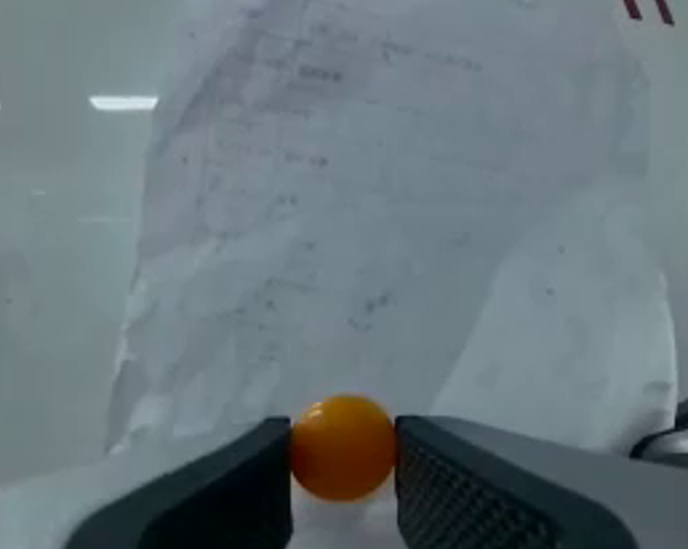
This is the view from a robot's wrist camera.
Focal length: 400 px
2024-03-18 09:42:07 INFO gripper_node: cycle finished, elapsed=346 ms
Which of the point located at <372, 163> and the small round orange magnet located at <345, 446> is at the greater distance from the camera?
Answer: The point located at <372, 163>.
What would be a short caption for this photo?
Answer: Gripper holding a small round object
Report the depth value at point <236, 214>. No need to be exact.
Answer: 166 mm.
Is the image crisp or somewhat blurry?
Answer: Somewhat blurry
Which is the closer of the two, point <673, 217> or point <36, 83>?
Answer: Point <36, 83>.
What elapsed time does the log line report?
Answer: 346 ms
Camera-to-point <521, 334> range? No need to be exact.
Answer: 174 mm.
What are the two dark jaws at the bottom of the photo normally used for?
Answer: They are used to grip and hold objects.
